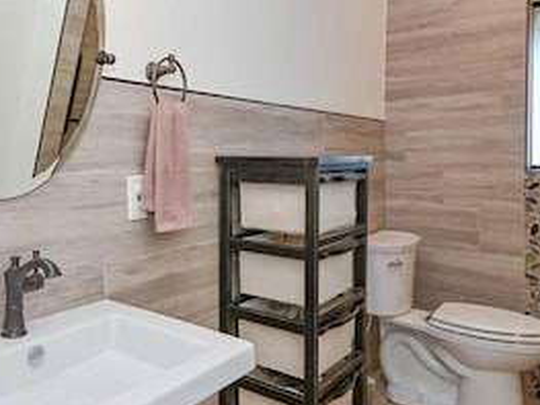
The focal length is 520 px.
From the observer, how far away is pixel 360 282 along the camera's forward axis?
194 centimetres

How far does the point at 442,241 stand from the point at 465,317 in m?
0.55

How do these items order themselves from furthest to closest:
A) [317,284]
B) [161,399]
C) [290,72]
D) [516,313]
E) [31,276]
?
[516,313]
[290,72]
[317,284]
[31,276]
[161,399]

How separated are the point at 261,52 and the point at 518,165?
1.54 meters

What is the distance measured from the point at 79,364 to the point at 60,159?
18.6 inches

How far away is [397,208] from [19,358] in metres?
2.44

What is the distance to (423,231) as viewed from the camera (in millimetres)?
3077

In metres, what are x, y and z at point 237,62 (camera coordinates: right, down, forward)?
(-0.13, -0.49, 1.79)

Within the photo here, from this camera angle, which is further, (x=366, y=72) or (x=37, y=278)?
(x=366, y=72)

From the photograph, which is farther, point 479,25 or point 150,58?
point 479,25

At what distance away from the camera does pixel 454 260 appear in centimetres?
303

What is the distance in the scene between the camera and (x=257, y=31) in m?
1.91

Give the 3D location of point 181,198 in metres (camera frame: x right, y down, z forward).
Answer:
(-0.26, -0.01, 1.43)

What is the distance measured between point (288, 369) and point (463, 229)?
5.36 feet

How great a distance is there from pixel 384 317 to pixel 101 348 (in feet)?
5.63

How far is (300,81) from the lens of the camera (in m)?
2.23

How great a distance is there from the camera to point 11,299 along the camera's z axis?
998 millimetres

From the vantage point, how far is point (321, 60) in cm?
240

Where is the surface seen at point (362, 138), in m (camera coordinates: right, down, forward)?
(0.43, -0.34, 2.85)

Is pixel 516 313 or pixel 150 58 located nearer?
pixel 150 58

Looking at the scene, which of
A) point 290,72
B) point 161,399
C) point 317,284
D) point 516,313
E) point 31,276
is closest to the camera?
point 161,399

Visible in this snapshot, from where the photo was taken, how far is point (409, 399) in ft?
9.09

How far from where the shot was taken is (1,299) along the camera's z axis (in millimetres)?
1034
